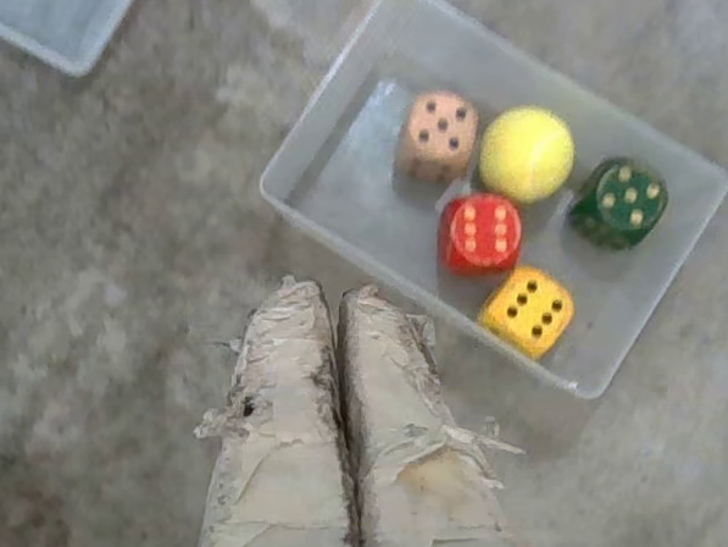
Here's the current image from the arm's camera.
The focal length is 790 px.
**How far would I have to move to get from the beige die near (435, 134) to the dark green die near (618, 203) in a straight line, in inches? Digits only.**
5.1

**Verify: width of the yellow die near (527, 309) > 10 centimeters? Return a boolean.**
false

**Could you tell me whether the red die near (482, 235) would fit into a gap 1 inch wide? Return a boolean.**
false

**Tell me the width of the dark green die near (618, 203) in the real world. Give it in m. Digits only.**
0.055

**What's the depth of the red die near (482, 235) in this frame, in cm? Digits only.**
52.9

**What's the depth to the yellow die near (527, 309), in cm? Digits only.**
52.2

